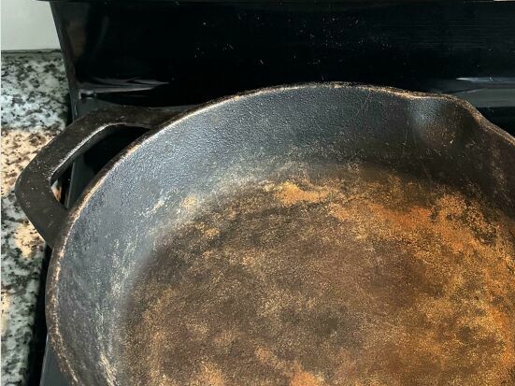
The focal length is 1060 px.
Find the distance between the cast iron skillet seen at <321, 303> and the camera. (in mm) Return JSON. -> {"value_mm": 646}
